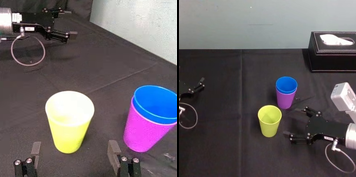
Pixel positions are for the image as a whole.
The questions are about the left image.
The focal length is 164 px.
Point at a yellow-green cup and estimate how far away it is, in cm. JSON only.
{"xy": [69, 119], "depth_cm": 25.6}
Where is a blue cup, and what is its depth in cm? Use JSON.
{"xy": [159, 103], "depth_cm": 24.4}
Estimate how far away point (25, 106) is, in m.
0.33
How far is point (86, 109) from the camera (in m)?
0.23
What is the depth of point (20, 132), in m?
0.28
